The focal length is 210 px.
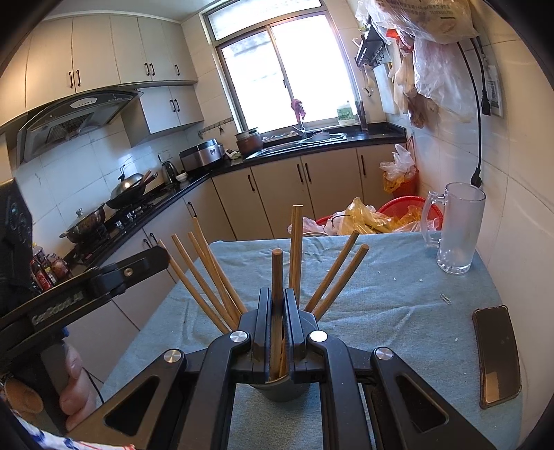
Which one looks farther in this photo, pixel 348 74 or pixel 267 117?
pixel 267 117

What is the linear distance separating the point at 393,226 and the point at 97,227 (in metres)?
1.436

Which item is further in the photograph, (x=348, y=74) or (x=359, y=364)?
(x=348, y=74)

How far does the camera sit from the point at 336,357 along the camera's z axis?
6.5 centimetres

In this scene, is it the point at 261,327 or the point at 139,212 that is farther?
the point at 139,212

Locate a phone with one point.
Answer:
(495, 357)

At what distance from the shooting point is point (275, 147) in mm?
1614

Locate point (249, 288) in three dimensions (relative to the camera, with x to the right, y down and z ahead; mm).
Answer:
(-46, 99, 416)

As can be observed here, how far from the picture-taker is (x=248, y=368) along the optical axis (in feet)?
0.212

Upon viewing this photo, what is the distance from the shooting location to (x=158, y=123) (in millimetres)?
1297

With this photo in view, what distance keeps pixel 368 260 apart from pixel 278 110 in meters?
1.808

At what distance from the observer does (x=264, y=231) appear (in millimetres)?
1716

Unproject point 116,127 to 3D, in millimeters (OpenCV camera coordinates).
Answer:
(-1258, -903, 1186)

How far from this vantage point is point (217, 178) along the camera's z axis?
5.066 feet

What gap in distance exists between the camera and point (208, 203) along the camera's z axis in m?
1.524

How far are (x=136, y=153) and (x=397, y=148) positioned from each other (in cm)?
187.6

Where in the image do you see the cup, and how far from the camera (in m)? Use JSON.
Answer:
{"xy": [277, 391], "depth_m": 0.184}

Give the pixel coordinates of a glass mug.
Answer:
[457,228]

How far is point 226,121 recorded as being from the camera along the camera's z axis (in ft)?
5.828

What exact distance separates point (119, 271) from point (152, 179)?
3.933 ft
